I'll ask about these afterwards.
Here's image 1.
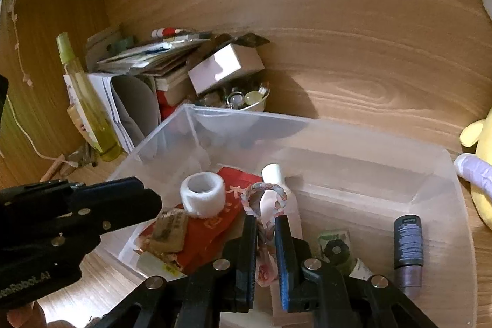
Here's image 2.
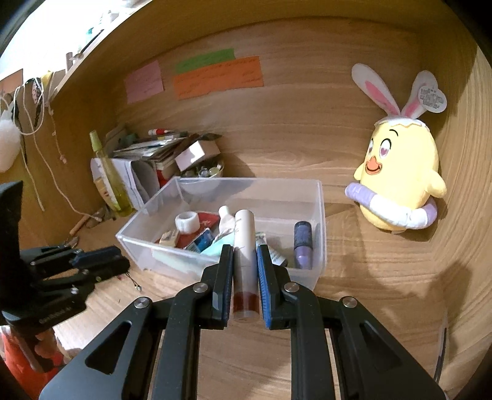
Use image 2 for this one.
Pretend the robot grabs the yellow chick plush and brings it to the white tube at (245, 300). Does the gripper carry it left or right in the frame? left
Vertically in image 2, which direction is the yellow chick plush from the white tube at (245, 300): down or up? up
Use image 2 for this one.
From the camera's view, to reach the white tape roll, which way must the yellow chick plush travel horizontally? left
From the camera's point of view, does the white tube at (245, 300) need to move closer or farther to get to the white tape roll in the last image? farther
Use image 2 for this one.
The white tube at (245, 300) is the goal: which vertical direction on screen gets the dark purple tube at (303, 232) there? down
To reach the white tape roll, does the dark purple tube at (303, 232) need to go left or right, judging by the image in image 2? left
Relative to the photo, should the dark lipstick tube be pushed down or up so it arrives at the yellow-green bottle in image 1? up
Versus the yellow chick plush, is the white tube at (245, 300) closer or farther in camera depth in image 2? closer
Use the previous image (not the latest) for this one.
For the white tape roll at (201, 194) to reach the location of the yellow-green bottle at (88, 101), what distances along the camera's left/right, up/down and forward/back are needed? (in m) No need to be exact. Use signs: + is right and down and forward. -0.20, -0.12, +0.05
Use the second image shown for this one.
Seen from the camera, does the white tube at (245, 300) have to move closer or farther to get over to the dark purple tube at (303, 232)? farther
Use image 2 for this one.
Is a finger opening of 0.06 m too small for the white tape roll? No
